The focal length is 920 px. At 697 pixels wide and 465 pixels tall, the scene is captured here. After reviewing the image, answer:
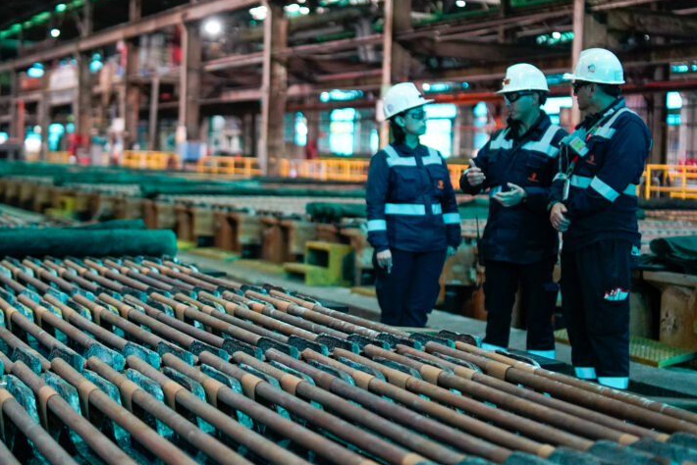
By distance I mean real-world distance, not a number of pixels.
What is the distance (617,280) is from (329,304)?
4.07 ft

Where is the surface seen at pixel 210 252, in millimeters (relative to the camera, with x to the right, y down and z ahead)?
(-1485, 217, 9815)

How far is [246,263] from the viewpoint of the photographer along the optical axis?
365 inches

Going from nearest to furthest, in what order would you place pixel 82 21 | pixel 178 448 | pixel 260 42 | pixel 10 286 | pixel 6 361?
pixel 178 448
pixel 6 361
pixel 10 286
pixel 260 42
pixel 82 21

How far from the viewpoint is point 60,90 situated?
34881 mm

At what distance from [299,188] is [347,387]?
1102 cm

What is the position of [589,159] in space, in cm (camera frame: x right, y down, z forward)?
(105, -32, 416)

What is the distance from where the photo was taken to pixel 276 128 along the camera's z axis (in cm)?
2253

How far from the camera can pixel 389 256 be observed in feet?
15.8

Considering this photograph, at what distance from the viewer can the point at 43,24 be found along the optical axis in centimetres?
4078

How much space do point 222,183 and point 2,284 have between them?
9761mm

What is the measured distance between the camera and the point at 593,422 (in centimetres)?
215

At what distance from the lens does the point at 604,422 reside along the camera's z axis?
85.5 inches

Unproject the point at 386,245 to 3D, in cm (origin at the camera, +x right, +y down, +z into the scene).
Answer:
(19, 7, 484)

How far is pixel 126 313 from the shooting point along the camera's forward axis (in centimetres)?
323

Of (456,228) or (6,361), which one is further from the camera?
(456,228)

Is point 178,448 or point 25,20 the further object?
point 25,20

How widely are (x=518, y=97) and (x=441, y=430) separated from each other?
119 inches

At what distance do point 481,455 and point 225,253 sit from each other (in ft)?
26.5

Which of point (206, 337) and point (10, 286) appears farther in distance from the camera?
point (10, 286)

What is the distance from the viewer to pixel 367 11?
25.9 m

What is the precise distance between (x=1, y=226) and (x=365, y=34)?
22.1 meters

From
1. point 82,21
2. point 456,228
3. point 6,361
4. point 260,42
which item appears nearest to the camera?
point 6,361
